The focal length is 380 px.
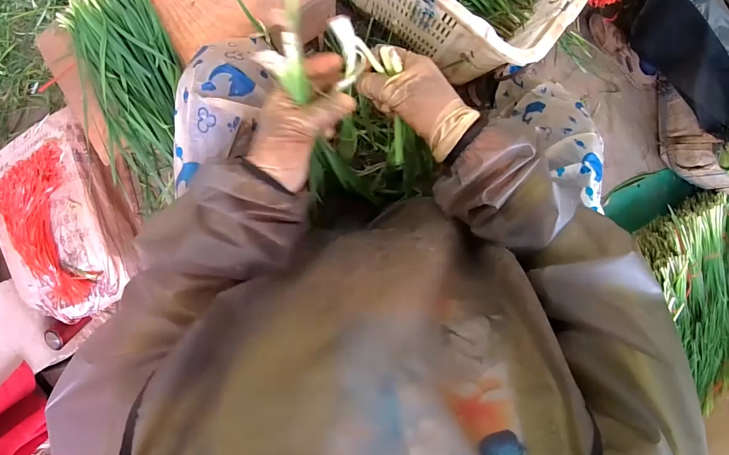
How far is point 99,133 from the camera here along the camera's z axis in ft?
1.722

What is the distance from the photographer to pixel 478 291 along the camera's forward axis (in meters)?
0.312

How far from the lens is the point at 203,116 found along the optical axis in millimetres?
377

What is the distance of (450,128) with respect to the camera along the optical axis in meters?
0.312

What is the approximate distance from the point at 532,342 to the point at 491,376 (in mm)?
38

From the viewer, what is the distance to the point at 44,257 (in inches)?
24.89

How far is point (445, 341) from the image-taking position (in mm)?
250

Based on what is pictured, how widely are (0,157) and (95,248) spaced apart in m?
0.432

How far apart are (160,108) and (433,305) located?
0.504 metres

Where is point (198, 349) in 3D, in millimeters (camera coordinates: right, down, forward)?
(-113, 84, 236)

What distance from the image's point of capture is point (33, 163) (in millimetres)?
609

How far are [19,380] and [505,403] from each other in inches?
38.21

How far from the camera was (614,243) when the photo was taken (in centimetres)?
31.9

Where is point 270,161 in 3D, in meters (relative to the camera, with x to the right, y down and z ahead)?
(-0.081, -0.059, 0.325)

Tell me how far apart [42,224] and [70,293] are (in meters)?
0.176

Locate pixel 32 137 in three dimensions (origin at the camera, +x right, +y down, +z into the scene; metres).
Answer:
(-0.789, -0.242, 0.649)

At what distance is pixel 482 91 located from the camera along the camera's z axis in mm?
833

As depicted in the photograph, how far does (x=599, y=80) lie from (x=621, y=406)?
108.4 cm
